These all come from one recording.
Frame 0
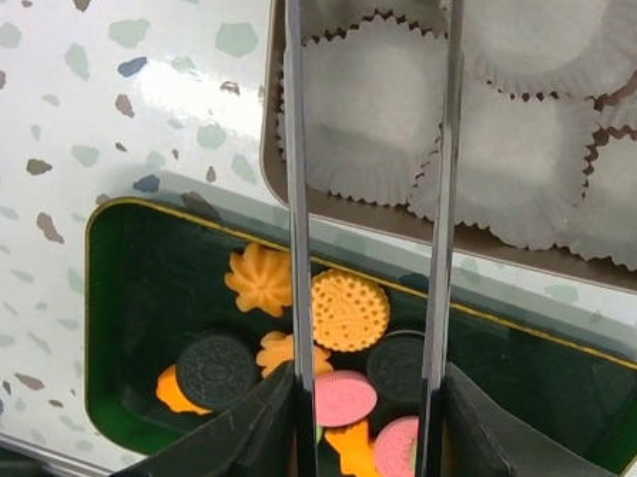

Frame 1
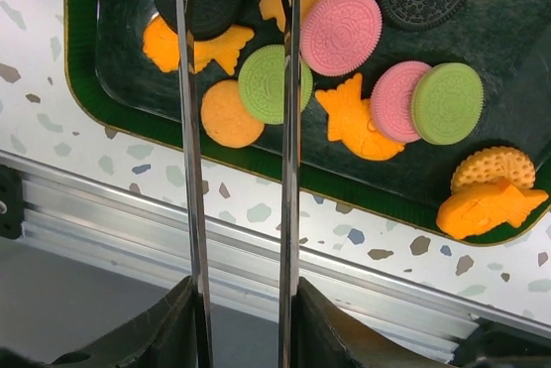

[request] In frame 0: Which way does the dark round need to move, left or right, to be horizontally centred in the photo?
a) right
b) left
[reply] a) right
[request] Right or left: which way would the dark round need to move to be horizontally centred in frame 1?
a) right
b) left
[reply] b) left
